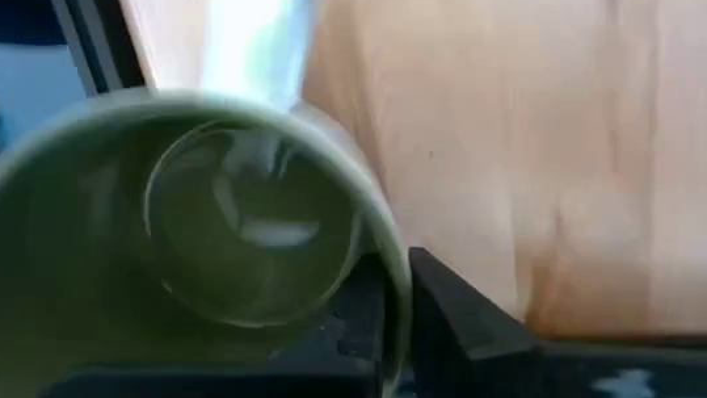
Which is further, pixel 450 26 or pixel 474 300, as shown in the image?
pixel 450 26

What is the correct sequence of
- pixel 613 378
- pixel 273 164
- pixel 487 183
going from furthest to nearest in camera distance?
pixel 487 183, pixel 273 164, pixel 613 378

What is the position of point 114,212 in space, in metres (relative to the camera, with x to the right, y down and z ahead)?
(-0.072, 0.004, 0.126)

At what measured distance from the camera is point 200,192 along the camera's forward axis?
0.443ft

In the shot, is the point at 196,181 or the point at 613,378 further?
the point at 196,181

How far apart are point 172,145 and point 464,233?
109 mm

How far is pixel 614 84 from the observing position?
0.447ft

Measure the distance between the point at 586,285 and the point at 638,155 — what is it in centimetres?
5.2

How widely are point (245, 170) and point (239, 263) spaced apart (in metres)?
0.031

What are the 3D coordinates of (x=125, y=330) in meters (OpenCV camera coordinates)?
(-0.066, 0.038, 0.121)

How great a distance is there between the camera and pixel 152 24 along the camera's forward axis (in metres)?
0.162

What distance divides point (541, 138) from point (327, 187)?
0.076 m

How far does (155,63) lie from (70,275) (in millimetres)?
92

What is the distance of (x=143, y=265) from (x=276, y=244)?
4.3 cm

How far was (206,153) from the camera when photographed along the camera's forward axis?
0.434ft

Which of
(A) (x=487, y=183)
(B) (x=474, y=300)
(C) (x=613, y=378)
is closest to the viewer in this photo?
(C) (x=613, y=378)

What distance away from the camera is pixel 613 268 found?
156 mm

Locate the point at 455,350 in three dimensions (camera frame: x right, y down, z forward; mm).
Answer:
(16, 23, 65)

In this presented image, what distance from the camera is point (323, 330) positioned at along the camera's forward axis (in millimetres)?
64

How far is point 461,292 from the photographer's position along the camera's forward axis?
0.077 m

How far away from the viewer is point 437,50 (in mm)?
144

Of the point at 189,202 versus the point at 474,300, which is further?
the point at 189,202

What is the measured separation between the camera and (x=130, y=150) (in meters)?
0.122
